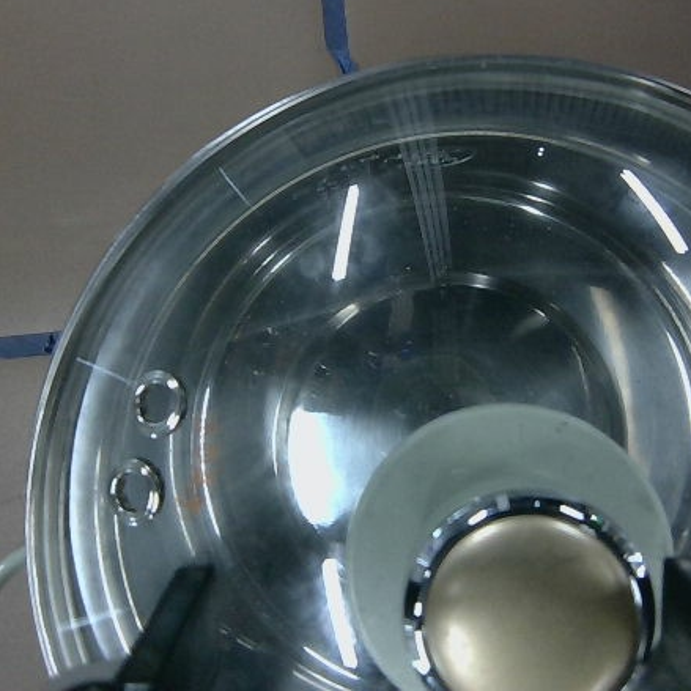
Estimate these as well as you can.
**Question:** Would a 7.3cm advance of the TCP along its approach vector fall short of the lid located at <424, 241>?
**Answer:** Yes

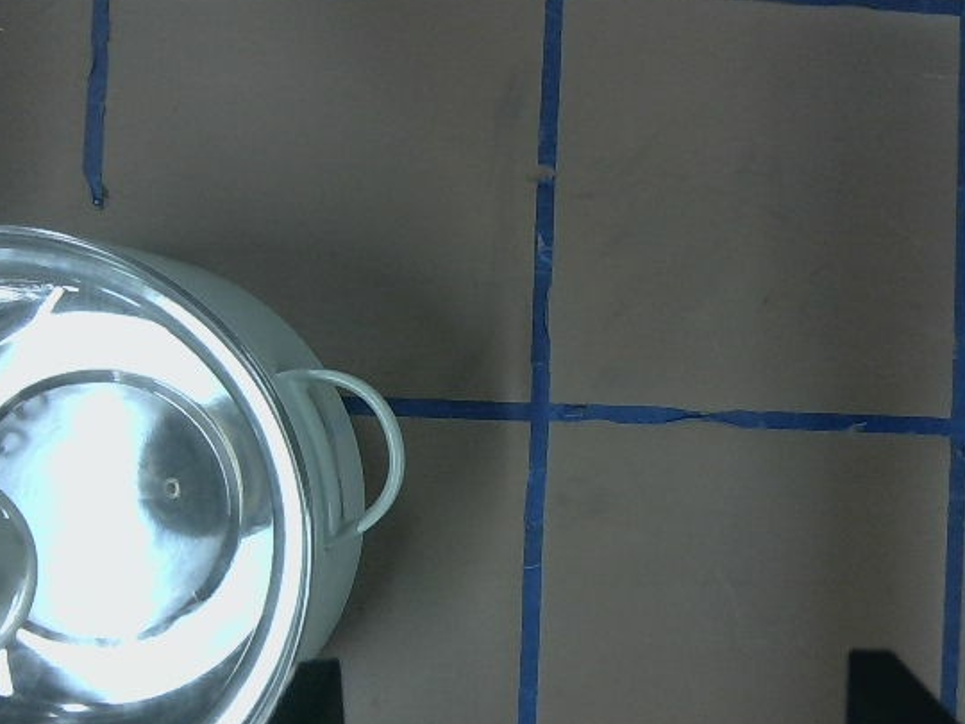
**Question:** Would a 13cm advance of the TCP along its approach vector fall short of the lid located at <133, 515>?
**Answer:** Yes

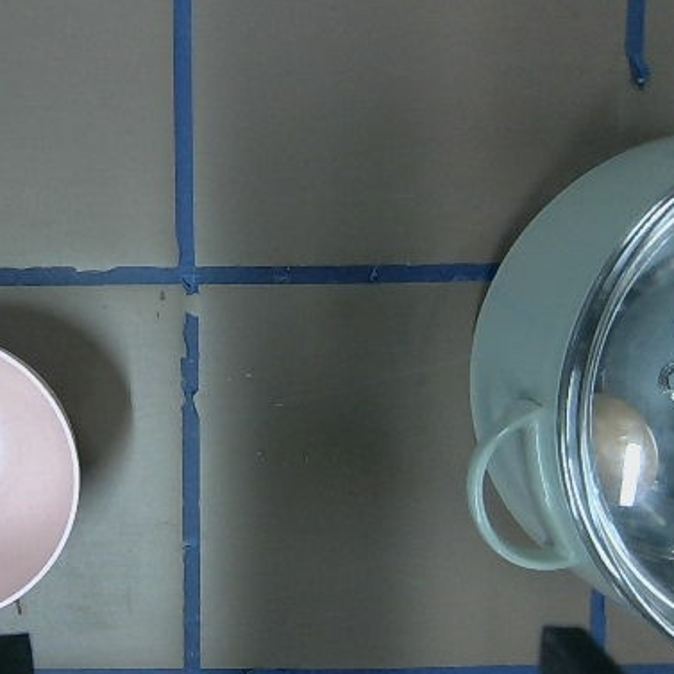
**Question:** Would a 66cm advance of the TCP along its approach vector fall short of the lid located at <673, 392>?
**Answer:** No

